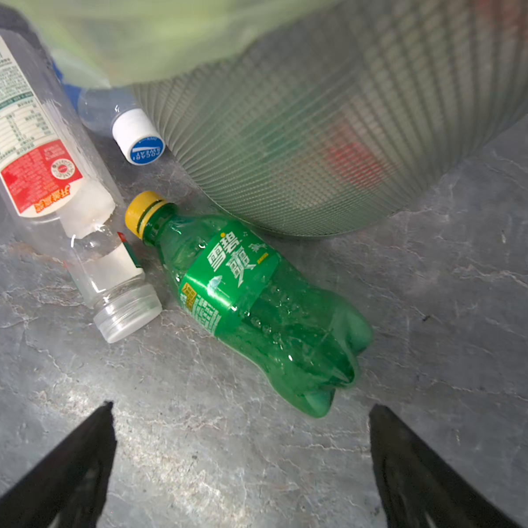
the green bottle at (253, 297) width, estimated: 5.6 centimetres
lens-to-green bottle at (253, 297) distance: 15.5 centimetres
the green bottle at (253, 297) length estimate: 15.9 centimetres
